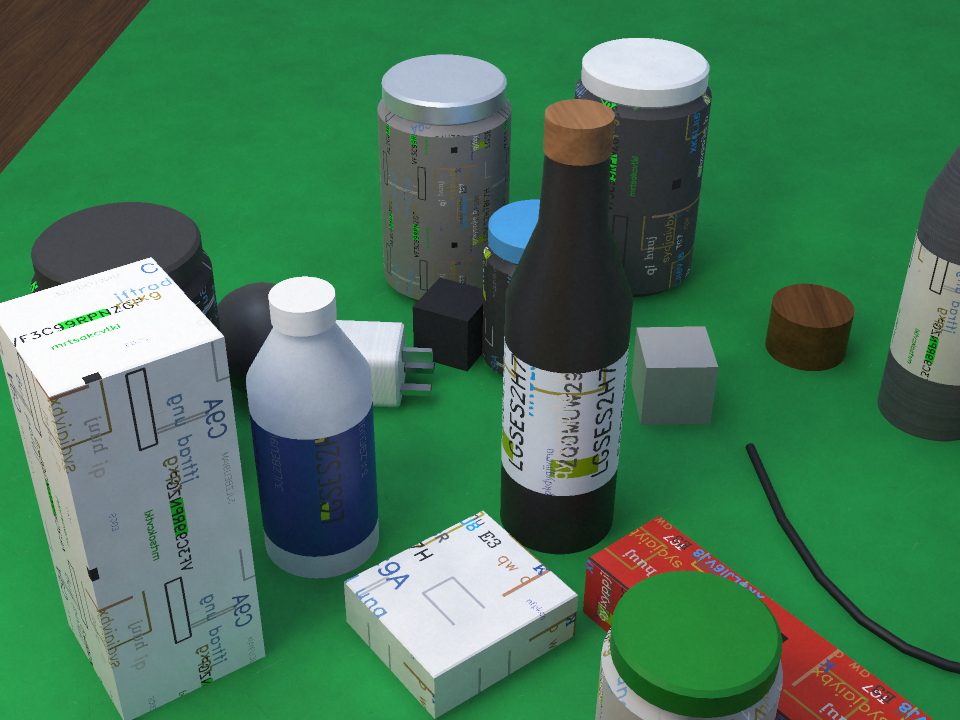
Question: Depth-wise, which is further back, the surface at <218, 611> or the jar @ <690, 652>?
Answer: the surface at <218, 611>

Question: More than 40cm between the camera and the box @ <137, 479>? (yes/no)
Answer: yes

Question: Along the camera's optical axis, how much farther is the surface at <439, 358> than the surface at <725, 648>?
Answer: about 30.8cm

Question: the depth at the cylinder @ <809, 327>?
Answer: about 78.1cm

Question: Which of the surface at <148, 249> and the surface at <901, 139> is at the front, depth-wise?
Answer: the surface at <148, 249>

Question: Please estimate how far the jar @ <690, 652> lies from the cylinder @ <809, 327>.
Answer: about 34.1cm

